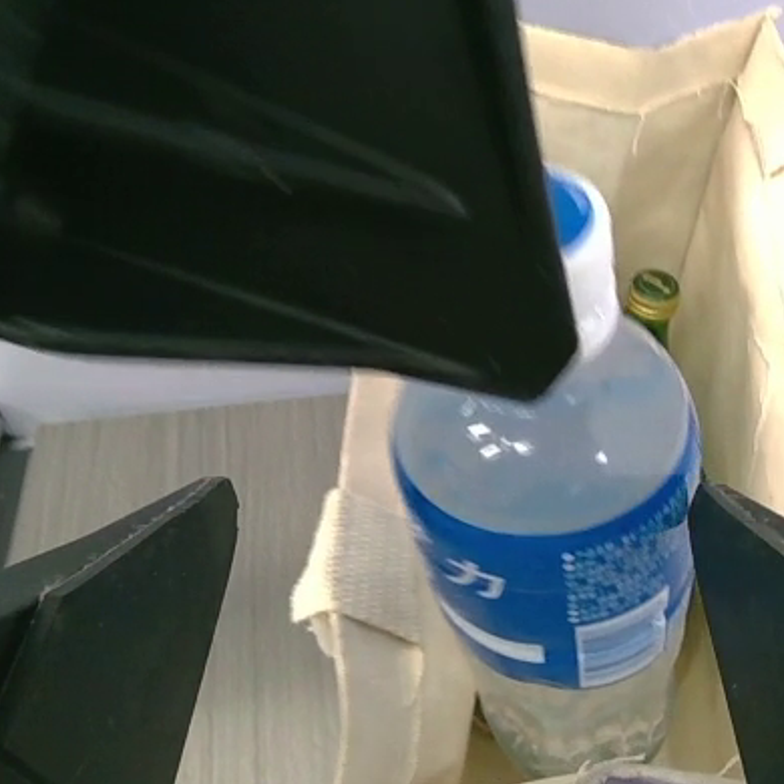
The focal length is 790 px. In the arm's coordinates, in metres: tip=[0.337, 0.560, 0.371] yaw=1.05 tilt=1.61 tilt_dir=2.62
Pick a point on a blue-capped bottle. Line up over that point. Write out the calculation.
Blue-capped bottle: at (547, 505)
Going straight down, the gripper lands at: (458, 504)
Offset right in the picture: about 0.014 m
Offset up in the picture: about -0.009 m
Picture right, in the arm's axes = (cos(yaw), sin(yaw)) = (cos(1.05), sin(1.05)) = (0.498, 0.867)
Picture up, in the arm's axes = (-sin(yaw), cos(yaw)) = (-0.867, 0.498)
Move = offset right * picture right + offset up * picture up = 0.014 * (0.498, 0.867) + (-0.009) * (-0.867, 0.498) = (0.015, 0.008) m
New position = tip + move = (0.337, 0.560) + (0.015, 0.008) = (0.352, 0.568) m
Length of the move = sqrt(0.015^2 + 0.008^2) = 0.017 m
Lined up before moving (within 0.02 m)? 0.017 < 0.02, so yes
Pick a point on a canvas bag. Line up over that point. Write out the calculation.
Canvas bag: at (700, 133)
Going straight down, the gripper lands at: (458, 504)
Offset right in the picture: about 0.123 m
Offset up in the picture: about 0.283 m
Picture right, in the arm's axes = (cos(yaw), sin(yaw)) = (cos(1.05), sin(1.05)) = (0.498, 0.867)
Picture up, in the arm's axes = (-sin(yaw), cos(yaw)) = (-0.867, 0.498)
Move = offset right * picture right + offset up * picture up = 0.123 * (0.498, 0.867) + 0.283 * (-0.867, 0.498) = (-0.184, 0.248) m
New position = tip + move = (0.337, 0.560) + (-0.184, 0.248) = (0.153, 0.808) m
Length of the move = sqrt((-0.184)^2 + 0.248^2) = 0.309 m
Lined up before moving (within 0.02 m)? 0.309 >= 0.02, so no
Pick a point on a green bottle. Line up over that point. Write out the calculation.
Green bottle: at (656, 290)
Going straight down, the gripper lands at: (458, 504)
Offset right in the picture: about 0.110 m
Offset up in the picture: about 0.242 m
Picture right, in the arm's axes = (cos(yaw), sin(yaw)) = (cos(1.05), sin(1.05)) = (0.498, 0.867)
Picture up, in the arm's axes = (-sin(yaw), cos(yaw)) = (-0.867, 0.498)
Move = offset right * picture right + offset up * picture up = 0.110 * (0.498, 0.867) + 0.242 * (-0.867, 0.498) = (-0.155, 0.216) m
New position = tip + move = (0.337, 0.560) + (-0.155, 0.216) = (0.182, 0.776) m
Length of the move = sqrt((-0.155)^2 + 0.216^2) = 0.266 m
Lined up before moving (within 0.02 m)? 0.266 >= 0.02, so no
